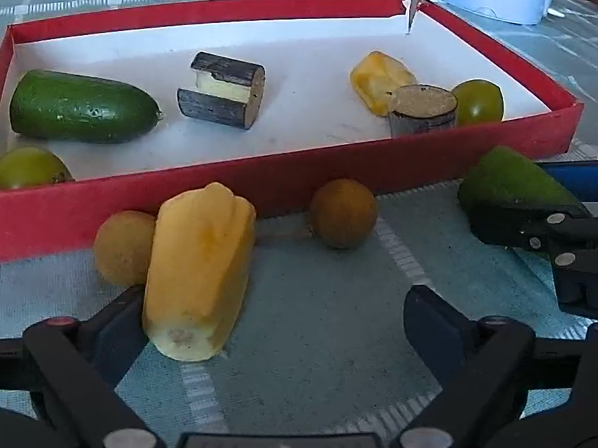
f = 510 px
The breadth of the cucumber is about 1.2 in.
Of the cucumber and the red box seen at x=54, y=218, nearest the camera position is the red box.
